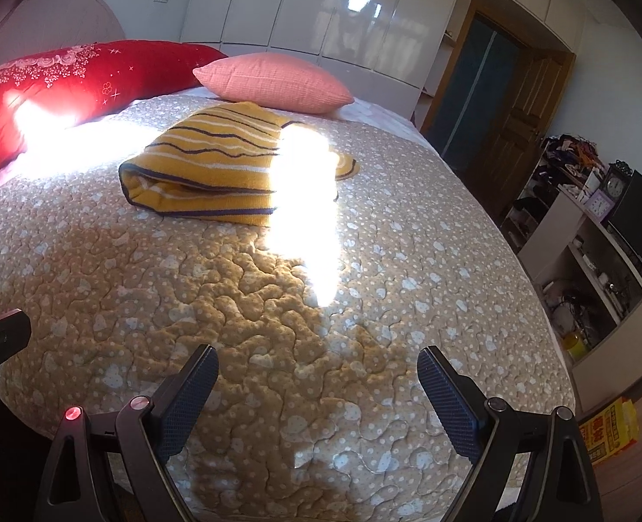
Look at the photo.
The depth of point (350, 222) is 283 millimeters.
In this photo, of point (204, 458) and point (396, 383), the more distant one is point (396, 383).
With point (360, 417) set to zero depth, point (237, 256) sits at 64 millimeters.
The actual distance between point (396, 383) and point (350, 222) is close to 176 millimeters.
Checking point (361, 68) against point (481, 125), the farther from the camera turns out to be point (481, 125).
